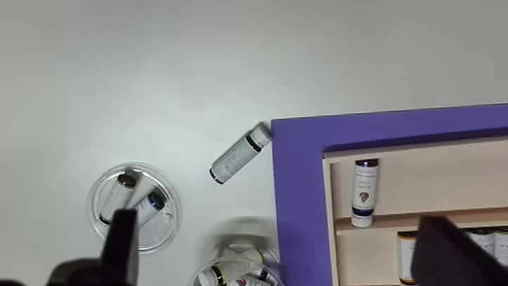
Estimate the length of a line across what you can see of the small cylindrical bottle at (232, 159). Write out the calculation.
True span ≈ 8.5 cm
Edge pixels: (213, 177), (268, 129)
Apparent span = √((268 − 213)² + (177 − 129)²) = 73 px
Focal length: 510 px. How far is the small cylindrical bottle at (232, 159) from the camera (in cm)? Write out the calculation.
Depth = focal length × true span / apparent span = 510 × 8.5 / 73 = 59.4 cm
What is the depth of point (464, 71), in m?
0.53
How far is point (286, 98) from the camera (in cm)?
57.2
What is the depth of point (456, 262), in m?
0.14
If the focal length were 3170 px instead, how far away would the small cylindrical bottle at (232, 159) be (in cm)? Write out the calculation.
Depth = focal length × true span / apparent span = 3170 × 8.5 / 73 = 369.1 cm
